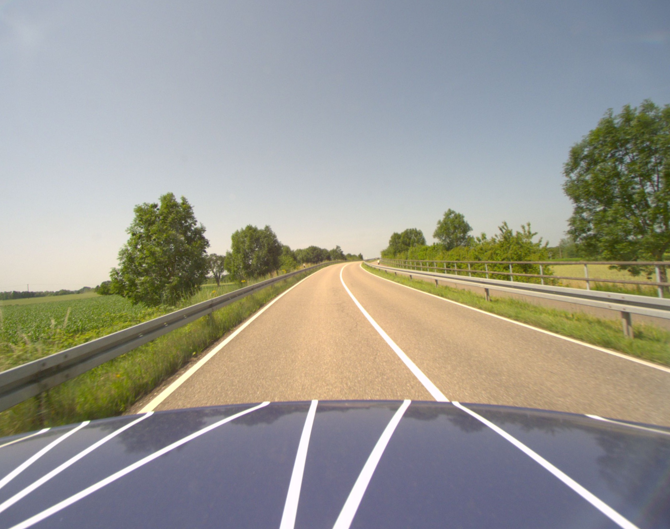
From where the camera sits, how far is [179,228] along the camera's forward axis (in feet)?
39.4

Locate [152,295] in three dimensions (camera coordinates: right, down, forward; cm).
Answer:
(-795, 136, 1133)

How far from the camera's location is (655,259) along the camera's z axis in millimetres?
9499

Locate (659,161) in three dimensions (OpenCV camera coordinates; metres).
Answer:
(10.02, -3.22, 9.32)

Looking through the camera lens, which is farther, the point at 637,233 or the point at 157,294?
the point at 157,294

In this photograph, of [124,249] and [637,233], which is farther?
[124,249]

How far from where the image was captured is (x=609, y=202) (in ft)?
33.2

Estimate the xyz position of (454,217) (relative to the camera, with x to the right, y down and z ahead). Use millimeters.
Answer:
(9991, -3965, 24066)

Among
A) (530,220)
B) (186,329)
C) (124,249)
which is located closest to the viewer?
(186,329)

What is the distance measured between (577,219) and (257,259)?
72.6ft

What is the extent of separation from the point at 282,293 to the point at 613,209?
42.9ft

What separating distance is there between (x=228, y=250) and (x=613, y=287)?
26.6 meters

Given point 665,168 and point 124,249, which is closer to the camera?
point 665,168

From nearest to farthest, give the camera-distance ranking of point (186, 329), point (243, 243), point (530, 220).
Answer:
1. point (186, 329)
2. point (530, 220)
3. point (243, 243)

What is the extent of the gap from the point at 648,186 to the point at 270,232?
24577mm

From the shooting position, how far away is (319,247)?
75330mm

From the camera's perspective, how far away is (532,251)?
1672cm

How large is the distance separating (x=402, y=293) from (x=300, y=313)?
5.30 metres

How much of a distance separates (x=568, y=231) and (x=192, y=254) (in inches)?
620

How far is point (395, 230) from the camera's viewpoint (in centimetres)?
5426

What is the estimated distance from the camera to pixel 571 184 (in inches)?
448

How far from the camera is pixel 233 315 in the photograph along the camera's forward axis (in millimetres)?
8582

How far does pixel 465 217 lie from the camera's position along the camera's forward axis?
2506 centimetres
